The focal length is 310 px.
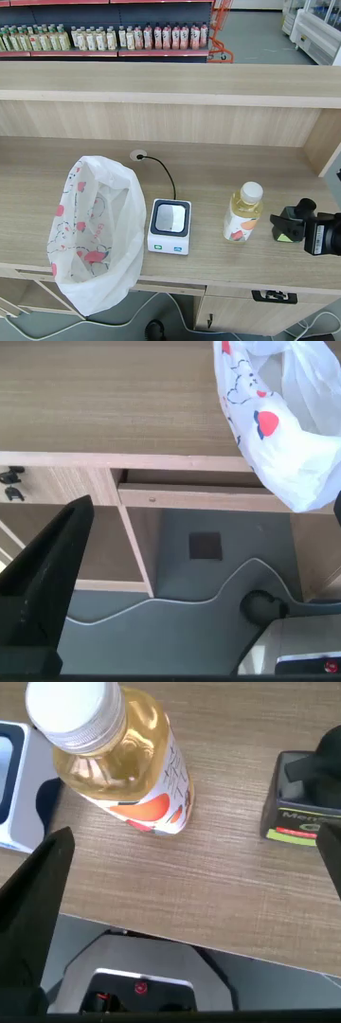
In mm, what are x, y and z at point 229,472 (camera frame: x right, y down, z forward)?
(96, -62, 504)

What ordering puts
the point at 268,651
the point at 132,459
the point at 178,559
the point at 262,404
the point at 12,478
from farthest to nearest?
the point at 178,559, the point at 268,651, the point at 12,478, the point at 132,459, the point at 262,404

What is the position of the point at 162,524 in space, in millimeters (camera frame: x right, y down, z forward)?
(-30, 51, 1160)

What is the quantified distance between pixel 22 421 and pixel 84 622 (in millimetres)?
708

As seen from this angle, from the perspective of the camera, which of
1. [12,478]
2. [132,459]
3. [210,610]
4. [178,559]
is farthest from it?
[178,559]

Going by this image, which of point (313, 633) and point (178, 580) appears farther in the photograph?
point (178, 580)

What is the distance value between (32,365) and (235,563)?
0.816 meters

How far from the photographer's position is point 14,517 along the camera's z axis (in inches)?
27.52

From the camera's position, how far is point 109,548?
3.246 feet

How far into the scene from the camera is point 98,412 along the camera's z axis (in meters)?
0.470

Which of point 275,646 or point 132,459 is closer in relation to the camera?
point 132,459

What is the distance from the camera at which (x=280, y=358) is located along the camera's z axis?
0.526 meters

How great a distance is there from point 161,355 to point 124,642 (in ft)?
2.575

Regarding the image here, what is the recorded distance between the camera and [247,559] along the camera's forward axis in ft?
3.512

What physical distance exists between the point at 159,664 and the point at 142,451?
71.3 cm

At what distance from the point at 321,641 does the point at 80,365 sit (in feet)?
2.581

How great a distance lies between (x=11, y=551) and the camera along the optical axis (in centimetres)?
76.2

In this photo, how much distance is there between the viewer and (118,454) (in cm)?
42.1

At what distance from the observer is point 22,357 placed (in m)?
0.558

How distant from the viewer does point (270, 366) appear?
1.705 feet

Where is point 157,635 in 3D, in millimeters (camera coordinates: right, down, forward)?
(-39, 380, 948)

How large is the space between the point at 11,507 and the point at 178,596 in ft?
1.865

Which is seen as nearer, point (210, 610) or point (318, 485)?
point (318, 485)
